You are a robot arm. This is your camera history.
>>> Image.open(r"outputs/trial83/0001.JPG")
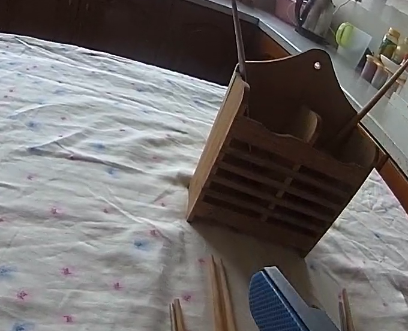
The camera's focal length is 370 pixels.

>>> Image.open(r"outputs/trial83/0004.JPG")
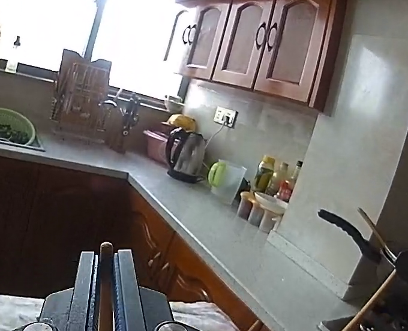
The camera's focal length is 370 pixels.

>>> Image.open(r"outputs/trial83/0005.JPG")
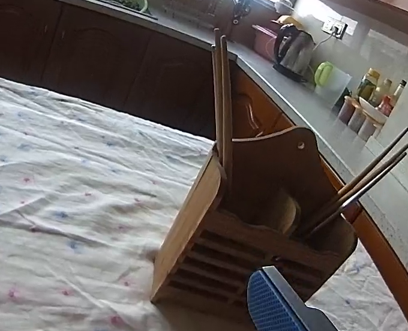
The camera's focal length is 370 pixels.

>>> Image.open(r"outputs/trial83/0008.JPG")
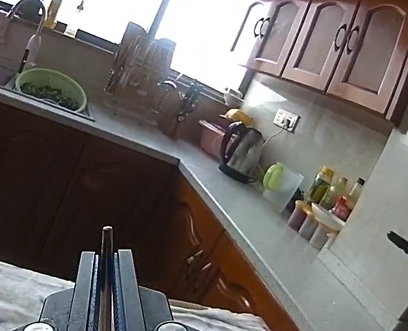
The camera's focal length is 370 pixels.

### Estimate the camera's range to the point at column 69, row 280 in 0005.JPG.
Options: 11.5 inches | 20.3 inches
11.5 inches

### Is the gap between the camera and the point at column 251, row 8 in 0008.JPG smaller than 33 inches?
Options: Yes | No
No

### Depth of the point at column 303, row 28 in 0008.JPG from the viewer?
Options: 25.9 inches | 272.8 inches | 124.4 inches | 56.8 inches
56.8 inches

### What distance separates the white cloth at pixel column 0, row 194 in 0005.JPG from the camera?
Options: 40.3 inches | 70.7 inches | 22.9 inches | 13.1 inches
13.1 inches

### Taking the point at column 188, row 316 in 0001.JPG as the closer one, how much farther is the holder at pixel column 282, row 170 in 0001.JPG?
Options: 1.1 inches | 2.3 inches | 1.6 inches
2.3 inches

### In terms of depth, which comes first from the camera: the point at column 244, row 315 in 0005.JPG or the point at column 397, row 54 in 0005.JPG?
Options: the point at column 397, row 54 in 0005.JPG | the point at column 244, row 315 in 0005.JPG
the point at column 244, row 315 in 0005.JPG

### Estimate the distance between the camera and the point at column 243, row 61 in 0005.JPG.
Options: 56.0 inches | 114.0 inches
56.0 inches

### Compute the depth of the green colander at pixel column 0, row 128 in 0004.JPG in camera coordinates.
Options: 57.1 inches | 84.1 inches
57.1 inches

